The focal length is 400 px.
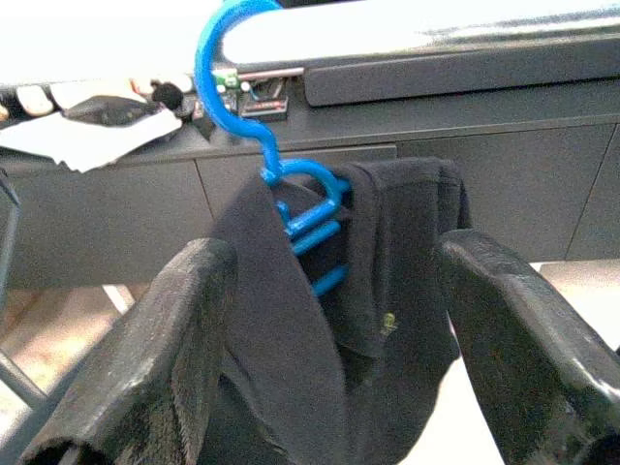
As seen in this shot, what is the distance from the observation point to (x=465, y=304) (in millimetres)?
87

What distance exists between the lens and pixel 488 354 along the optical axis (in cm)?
7.6

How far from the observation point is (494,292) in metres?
0.073

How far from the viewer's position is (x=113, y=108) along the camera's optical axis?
2.611 ft

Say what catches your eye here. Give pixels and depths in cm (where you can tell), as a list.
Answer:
- dark garment (387, 292)
- blue hook (205, 64): 13.7 cm

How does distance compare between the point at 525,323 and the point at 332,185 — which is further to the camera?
the point at 332,185

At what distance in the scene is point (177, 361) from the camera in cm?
6.1

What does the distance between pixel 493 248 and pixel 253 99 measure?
876 millimetres

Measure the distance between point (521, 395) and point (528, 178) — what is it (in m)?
0.752

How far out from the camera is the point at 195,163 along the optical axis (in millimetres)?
766

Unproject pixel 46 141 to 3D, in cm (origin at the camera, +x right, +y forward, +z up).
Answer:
(-53.5, 78.1, 17.8)

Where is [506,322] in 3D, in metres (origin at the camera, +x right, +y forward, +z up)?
(0.034, 0.069, -0.016)

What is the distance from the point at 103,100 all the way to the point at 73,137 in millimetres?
103

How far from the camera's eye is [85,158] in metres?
0.734

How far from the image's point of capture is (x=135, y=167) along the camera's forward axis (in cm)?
78.0

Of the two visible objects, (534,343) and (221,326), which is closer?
(534,343)

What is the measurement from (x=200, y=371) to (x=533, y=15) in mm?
147

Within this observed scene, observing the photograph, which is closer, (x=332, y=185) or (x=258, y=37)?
(x=258, y=37)
